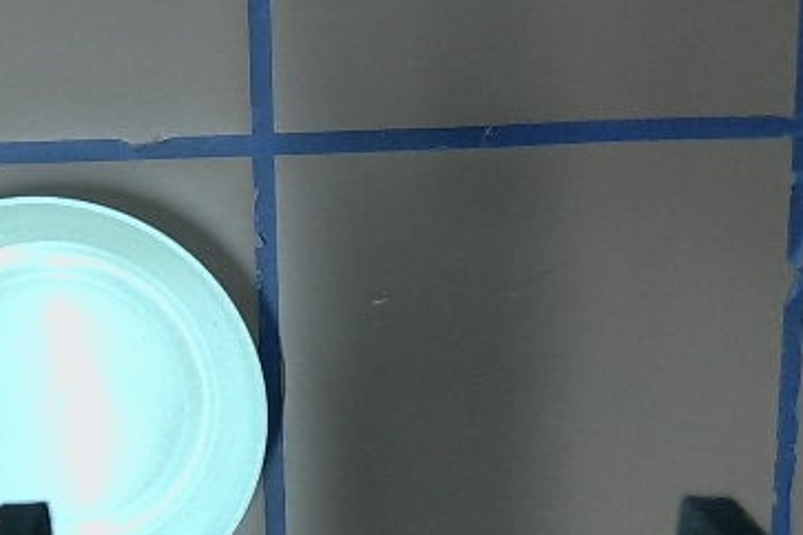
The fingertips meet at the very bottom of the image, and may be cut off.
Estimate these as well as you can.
> The plate @ column 36, row 350: still ahead of the fingertips after they advance 20 centimetres in the direction they face?
Yes.
> how much to nudge the hand left or right for the plate @ column 36, row 350
Use a full sentence.
Measured sideways from the fingers, the position of the plate @ column 36, row 350 is 13 centimetres to the left.
